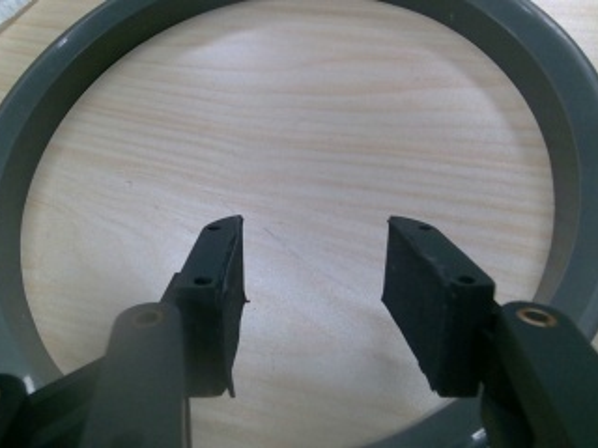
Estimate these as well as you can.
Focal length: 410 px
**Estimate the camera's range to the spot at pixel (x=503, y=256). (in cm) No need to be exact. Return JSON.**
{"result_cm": 15}

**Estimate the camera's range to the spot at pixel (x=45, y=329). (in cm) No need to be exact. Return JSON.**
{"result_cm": 15}

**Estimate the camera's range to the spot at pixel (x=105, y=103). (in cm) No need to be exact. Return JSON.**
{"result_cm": 20}

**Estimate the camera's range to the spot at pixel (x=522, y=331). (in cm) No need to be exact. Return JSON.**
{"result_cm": 6}

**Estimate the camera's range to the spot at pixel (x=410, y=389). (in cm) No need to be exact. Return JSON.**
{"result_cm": 13}

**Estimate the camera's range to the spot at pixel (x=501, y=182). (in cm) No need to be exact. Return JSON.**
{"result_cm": 16}

